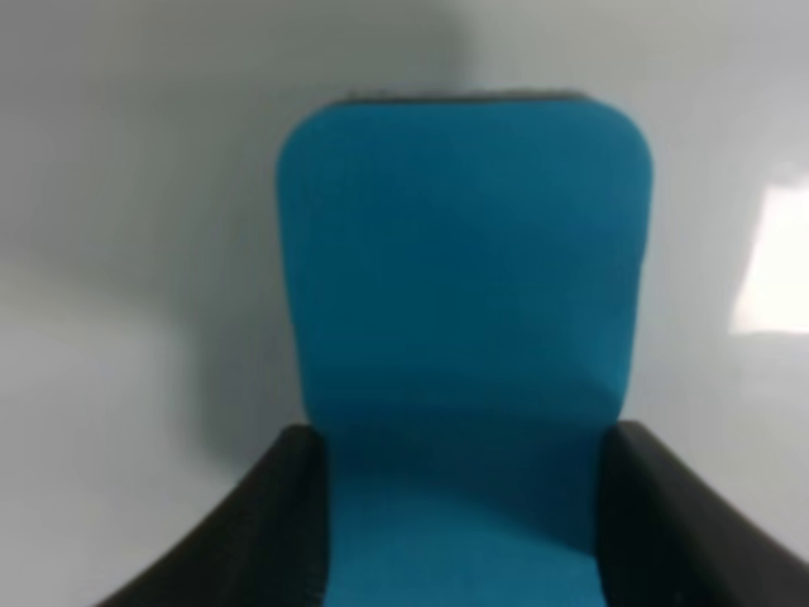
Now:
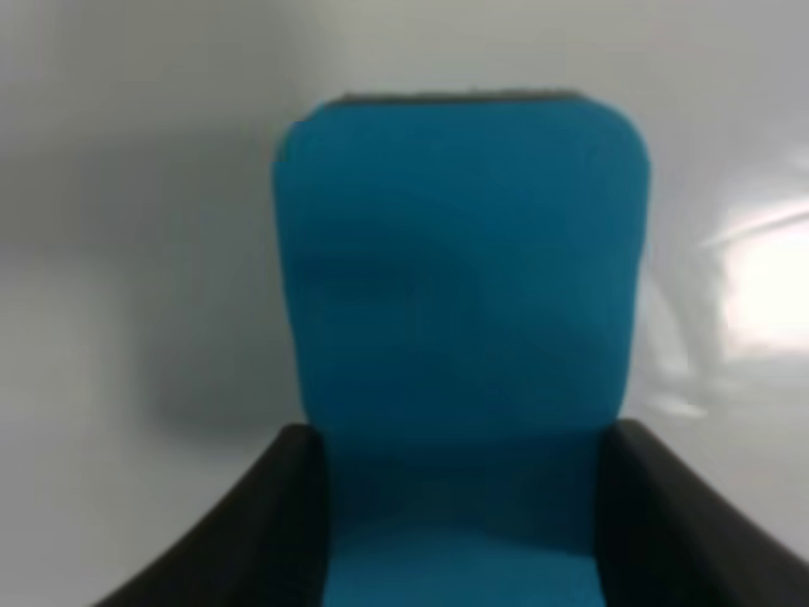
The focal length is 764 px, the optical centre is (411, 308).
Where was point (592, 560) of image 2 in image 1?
moved
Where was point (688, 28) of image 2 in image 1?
out of view
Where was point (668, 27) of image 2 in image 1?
out of view
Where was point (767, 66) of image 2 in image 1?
out of view
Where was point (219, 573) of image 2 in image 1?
on the gripper
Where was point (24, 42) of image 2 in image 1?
out of view
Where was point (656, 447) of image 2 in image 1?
on the gripper
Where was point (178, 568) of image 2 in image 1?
on the gripper
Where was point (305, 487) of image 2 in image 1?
on the gripper
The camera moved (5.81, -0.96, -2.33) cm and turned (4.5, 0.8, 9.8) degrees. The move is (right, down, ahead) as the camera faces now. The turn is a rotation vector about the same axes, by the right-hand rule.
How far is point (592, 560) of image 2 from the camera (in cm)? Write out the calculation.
Same point in image 1: it moved, so can't triangulate
Estimated depth ≈ 12.9 cm
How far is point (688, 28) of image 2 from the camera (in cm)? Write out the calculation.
Same point in image 1: out of view, so can't triangulate
Estimated depth ≈ 17.0 cm
